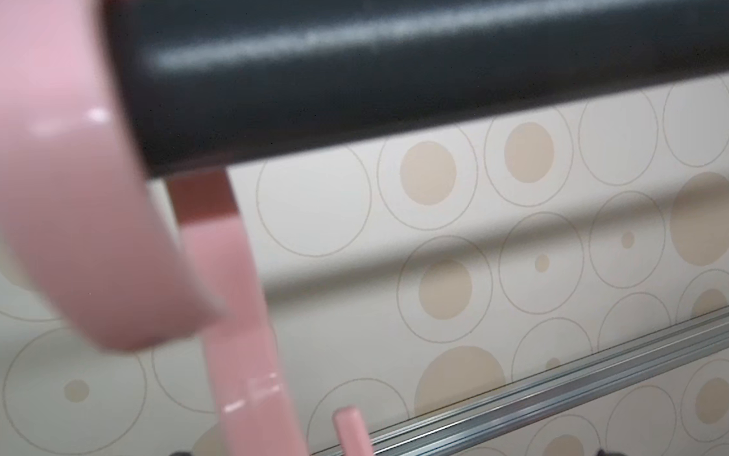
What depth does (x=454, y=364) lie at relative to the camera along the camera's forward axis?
17.55 inches

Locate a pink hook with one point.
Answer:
(251, 377)

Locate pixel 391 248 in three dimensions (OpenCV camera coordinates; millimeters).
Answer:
(28, 18, 419)

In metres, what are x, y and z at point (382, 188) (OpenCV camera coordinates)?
(0.018, -0.035, 0.412)

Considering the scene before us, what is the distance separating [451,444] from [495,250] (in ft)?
0.600

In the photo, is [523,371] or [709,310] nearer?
[523,371]

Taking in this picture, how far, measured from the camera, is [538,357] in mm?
465

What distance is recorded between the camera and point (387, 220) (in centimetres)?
41.6

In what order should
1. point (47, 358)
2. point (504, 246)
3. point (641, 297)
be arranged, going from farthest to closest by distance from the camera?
1. point (641, 297)
2. point (504, 246)
3. point (47, 358)

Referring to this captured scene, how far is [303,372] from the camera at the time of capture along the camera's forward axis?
0.416m

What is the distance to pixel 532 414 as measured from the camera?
43.5cm

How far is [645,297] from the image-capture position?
1.583 feet

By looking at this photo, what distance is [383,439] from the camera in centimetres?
42.3

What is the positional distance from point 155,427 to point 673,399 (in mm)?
575

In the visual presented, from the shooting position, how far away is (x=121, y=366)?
15.24 inches

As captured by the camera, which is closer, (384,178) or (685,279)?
(384,178)

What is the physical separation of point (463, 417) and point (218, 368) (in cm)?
41.6
